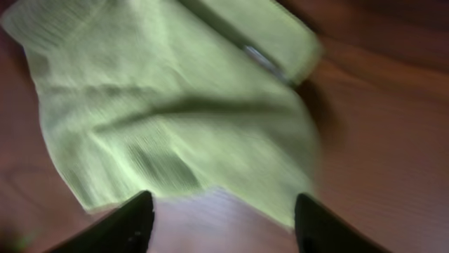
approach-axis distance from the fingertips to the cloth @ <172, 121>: 103mm
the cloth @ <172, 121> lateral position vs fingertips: Left 43mm
